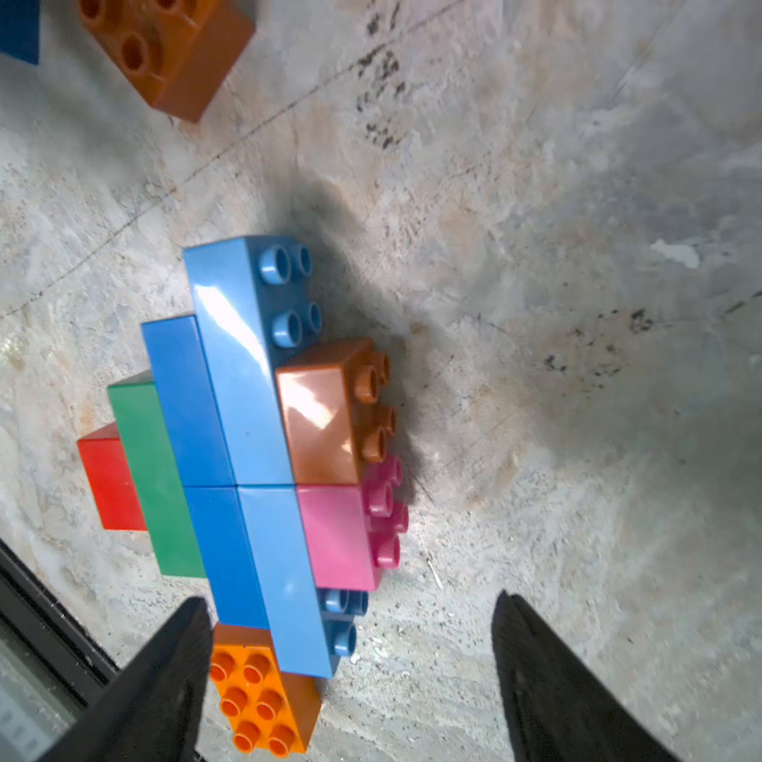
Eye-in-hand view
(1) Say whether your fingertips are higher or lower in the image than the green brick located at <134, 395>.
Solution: Lower
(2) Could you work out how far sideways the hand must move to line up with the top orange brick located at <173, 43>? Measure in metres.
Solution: Left: 0.044m
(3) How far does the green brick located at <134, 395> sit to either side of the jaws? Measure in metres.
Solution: Left: 0.062m
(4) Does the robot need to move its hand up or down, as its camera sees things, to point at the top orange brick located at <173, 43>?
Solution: Up
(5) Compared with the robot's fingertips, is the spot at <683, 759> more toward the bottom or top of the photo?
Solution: Bottom
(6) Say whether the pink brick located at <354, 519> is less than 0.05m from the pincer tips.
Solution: Yes
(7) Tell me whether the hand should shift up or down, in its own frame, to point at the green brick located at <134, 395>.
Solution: Up
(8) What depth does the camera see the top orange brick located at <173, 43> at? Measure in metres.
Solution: 0.111m
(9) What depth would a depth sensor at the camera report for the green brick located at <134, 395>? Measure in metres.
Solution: 0.128m
